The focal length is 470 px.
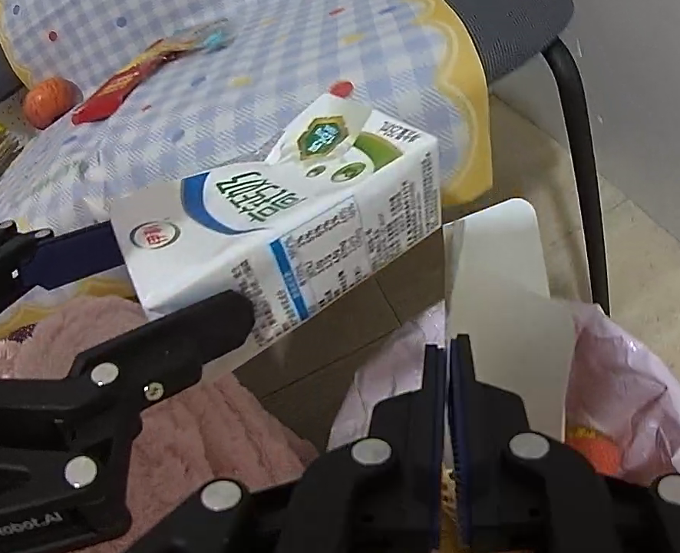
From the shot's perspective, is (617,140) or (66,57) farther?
(617,140)

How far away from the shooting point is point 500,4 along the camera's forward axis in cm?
28.7

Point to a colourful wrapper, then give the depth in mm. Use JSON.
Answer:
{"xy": [195, 41], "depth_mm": 444}

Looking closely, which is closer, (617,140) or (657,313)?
(657,313)

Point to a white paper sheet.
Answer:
(502, 294)

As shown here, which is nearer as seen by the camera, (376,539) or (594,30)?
(376,539)

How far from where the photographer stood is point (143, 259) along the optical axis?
0.13m

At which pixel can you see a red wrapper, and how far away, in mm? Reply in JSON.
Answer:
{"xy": [114, 87], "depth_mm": 423}

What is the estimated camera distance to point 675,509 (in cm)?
5.0

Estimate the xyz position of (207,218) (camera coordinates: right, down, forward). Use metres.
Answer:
(-0.043, -0.018, 0.146)

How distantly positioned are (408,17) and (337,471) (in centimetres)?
33.3

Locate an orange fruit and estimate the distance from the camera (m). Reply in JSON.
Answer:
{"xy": [49, 98], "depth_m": 0.547}

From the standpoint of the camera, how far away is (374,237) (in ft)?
0.50

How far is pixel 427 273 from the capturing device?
772 millimetres

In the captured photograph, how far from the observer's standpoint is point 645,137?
0.58 meters

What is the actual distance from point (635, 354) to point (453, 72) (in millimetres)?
236

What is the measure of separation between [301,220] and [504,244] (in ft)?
0.21

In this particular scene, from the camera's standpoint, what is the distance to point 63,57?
21.85 inches

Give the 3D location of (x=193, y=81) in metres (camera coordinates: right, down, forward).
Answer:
(-0.135, -0.165, 0.378)

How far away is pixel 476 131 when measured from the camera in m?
0.29

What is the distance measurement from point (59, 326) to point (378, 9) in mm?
341
